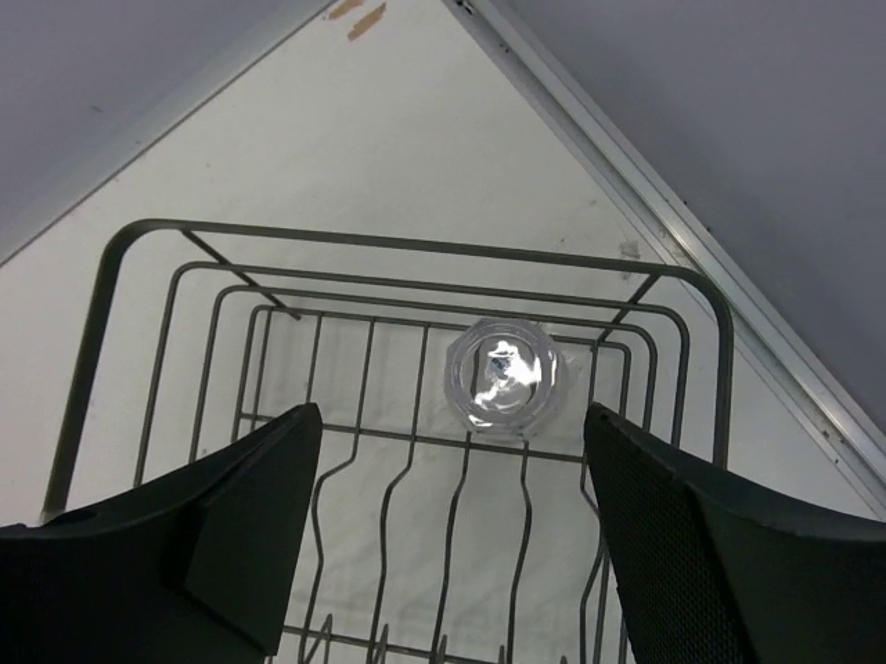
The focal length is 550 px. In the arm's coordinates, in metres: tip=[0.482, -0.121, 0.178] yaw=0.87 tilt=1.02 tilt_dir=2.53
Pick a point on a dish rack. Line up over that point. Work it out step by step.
Dish rack: at (453, 547)
Going straight down, the gripper lands at: (476, 409)
Offset right in the picture: about -0.023 m
Offset up in the picture: about -0.075 m
Picture right, in the arm's axes = (cos(yaw), sin(yaw)) = (cos(0.87), sin(0.87)) = (0.645, 0.764)
Picture up, in the arm's axes = (-sin(yaw), cos(yaw)) = (-0.764, 0.645)
Move = offset right * picture right + offset up * picture up = -0.023 * (0.645, 0.764) + (-0.075) * (-0.764, 0.645) = (0.042, -0.066) m
Goal = tip + move = (0.482, -0.121) + (0.042, -0.066) = (0.524, -0.187) m
Distance to move = sqrt(0.042^2 + (-0.066)^2) = 0.078 m
Already lined up (within 0.02 m)? 0.078 >= 0.02, so no
